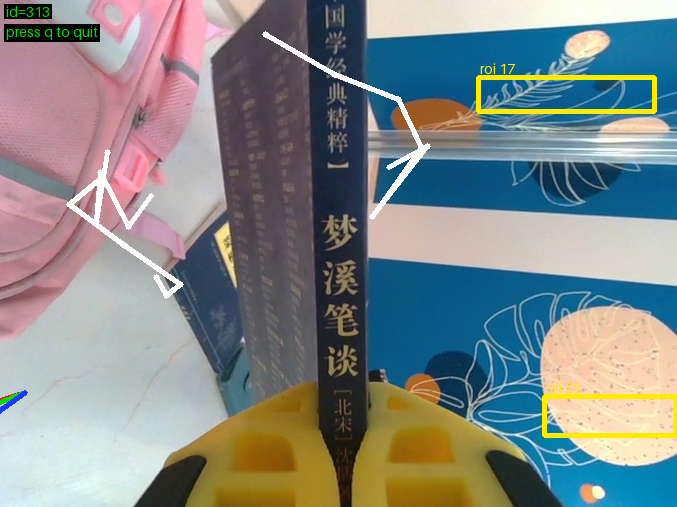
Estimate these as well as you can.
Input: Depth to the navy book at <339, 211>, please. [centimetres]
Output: 6.6
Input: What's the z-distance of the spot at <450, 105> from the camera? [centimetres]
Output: 69.7
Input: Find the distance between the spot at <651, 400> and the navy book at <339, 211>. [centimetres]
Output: 77.1
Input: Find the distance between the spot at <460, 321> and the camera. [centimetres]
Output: 73.0
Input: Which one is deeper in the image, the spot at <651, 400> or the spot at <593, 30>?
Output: spot at <651, 400>
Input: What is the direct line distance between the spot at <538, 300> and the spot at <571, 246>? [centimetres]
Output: 11.1
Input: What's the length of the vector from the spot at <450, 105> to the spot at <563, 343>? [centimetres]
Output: 43.8
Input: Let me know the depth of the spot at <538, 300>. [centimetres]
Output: 70.6
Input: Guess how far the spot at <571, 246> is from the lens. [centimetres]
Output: 71.4
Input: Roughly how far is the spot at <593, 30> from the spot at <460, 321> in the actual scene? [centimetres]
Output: 46.5
